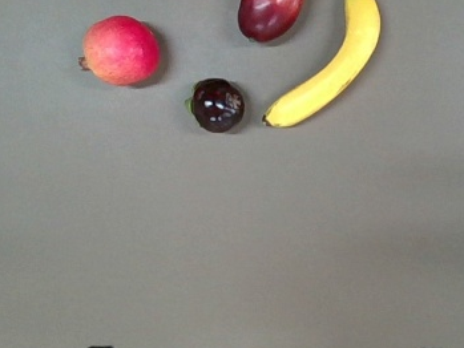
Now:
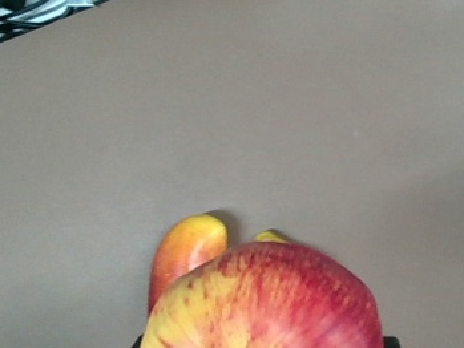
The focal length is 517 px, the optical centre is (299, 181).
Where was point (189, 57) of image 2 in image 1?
out of view
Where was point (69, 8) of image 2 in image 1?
out of view
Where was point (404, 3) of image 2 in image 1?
out of view
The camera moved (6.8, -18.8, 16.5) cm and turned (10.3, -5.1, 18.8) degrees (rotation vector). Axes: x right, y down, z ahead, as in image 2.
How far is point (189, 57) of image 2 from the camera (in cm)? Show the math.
Same point in image 1: out of view, so can't triangulate
Depth by eye: about 46.4 cm
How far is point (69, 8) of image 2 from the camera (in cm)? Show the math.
Same point in image 1: out of view, so can't triangulate
Depth by eye: about 47.9 cm
